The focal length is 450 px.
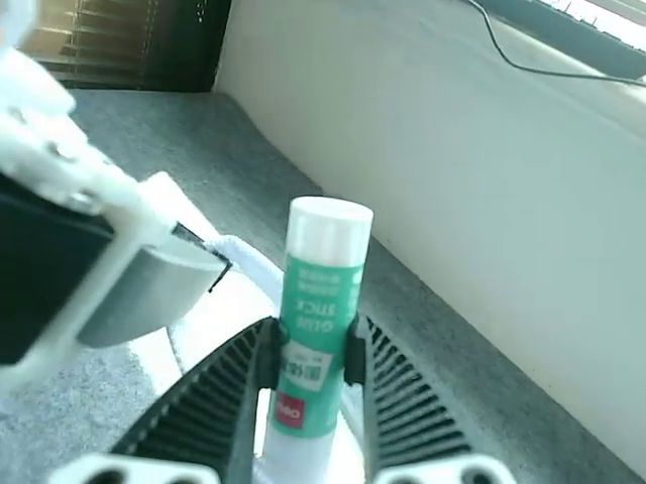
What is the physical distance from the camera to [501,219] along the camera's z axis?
439 millimetres

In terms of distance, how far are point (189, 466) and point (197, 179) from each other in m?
0.481

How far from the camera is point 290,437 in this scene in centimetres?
12.5

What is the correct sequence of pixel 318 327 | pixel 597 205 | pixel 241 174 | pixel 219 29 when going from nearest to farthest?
pixel 318 327 → pixel 597 205 → pixel 241 174 → pixel 219 29

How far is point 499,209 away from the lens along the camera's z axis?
17.23 inches

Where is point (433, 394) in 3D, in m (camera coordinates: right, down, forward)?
(0.020, 0.031, 0.094)

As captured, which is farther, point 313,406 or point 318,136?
point 318,136

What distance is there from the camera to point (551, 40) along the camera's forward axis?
0.359 m

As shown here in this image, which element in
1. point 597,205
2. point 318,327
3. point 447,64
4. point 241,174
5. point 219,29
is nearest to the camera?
point 318,327

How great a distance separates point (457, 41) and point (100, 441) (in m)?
0.426

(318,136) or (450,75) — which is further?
(318,136)

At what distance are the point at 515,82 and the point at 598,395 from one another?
29.3 centimetres

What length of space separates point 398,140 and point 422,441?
44.7 cm

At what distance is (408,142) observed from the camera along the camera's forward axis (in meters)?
0.492

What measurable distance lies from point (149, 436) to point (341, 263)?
0.185ft

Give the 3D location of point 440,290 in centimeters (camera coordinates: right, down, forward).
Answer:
(11.7, 5.4, 50.5)

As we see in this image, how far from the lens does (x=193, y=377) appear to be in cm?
9.7

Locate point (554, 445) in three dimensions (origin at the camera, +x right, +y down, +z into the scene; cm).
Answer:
(19.5, 18.0, 40.5)

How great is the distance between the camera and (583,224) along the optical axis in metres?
0.389

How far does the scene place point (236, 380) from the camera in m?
0.099

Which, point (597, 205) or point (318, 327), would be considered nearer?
point (318, 327)

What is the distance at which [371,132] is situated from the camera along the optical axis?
523 mm

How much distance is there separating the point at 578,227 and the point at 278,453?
13.95 inches
